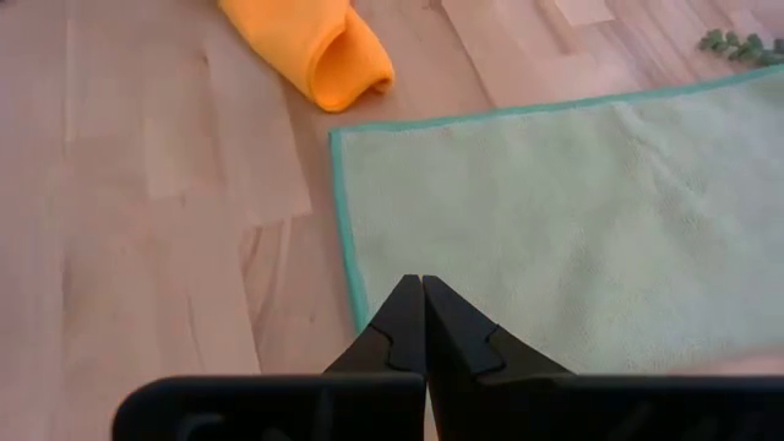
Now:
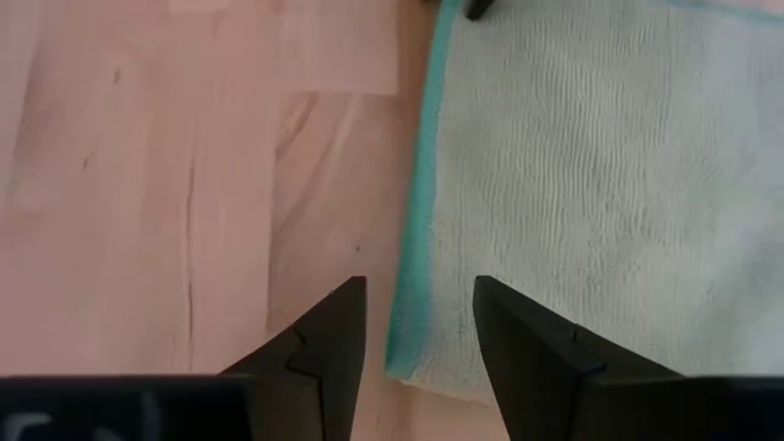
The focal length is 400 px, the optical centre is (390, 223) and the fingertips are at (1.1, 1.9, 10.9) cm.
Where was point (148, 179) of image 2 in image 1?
[159, 314]
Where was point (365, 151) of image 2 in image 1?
[302, 253]
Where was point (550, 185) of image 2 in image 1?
[438, 256]
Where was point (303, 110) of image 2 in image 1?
[254, 238]
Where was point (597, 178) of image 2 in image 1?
[466, 241]
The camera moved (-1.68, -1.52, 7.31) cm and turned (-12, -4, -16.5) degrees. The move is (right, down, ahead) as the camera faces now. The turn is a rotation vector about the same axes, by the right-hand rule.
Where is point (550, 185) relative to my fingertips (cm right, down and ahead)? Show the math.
Same point in image 1: (438, 256)
Lens distortion: small
Without the rotation = (438, 256) rotated by (12, 4, 16.5) degrees = (467, 189)
Parallax in x = 467 - 550 = -83 px
Pixels from centre = 467 - 390 = 77 px
Depth = (focal length * move right - pixels from centre * move ahead) / parallax = (400 * (-1.68) - 77 * 7.31) / (-83) = (-672 - 562.87) / (-83) = -1234.87 / (-83) = 14.9 cm
Right of the camera = (x - centre x) * depth / focal length = (550 - 390) * 14.9 / 400 = 6.0 cm
Down from the camera = (y - centre y) * depth / focal length = (185 - 223) * 14.9 / 400 = -1.4 cm
Offset = (right, down, depth) - fingertips = (6.0, -1.4, 14.9) - (1.1, 1.9, 10.9) = (4.9, -3.3, 4.0) cm
Is that point where the fingertips would close? no
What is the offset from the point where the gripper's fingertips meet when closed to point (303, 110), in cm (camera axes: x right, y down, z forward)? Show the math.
Same point in image 1: (254, 238)
Lens distortion: small
Without the rotation = (254, 238) rotated by (12, 4, 16.5) degrees = (295, 119)
Parallax in y = 119 - 110 = 9 px, too small to triangulate
Depth by eye ~ 15.0 cm
Right of the camera = (x - centre x) * depth / focal length = (303 - 390) * 15.0 / 400 = -3.3 cm
Down from the camera = (y - centre y) * depth / focal length = (110 - 223) * 15.0 / 400 = -4.2 cm
Offset = (right, down, depth) - fingertips = (-3.3, -4.2, 15.0) - (1.1, 1.9, 10.9) = (-4.4, -6.1, 4.1) cm
Is that point where the fingertips would close? no
